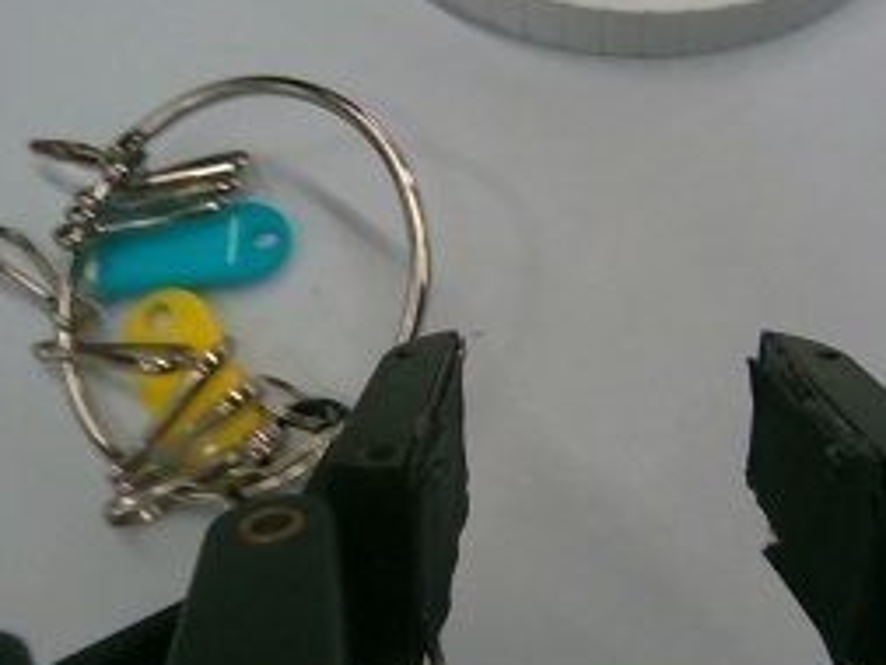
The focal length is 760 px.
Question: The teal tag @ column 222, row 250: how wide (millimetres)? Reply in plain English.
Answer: I'd put it at 14 millimetres.

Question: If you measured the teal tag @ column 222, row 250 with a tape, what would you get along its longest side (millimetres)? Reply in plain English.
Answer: I'd say 45 millimetres.

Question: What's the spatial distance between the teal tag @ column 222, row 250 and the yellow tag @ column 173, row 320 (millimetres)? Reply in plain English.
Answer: 19 millimetres

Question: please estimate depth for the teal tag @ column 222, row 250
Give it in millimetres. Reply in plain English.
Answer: It's 171 millimetres away.

